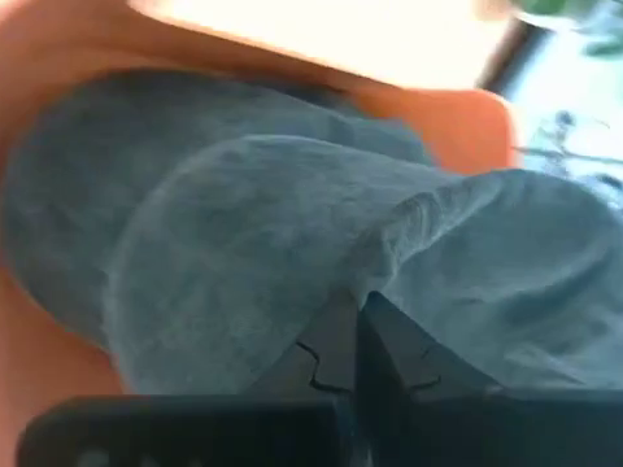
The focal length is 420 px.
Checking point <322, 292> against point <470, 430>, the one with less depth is point <470, 430>.
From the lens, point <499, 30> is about 40.7 cm away.
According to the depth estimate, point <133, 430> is 3.4 cm from the camera.
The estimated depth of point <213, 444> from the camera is 3.5 cm.
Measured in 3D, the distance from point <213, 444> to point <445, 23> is 40.0 cm.
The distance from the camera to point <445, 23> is 36.0 cm.
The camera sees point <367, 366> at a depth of 8.3 cm.
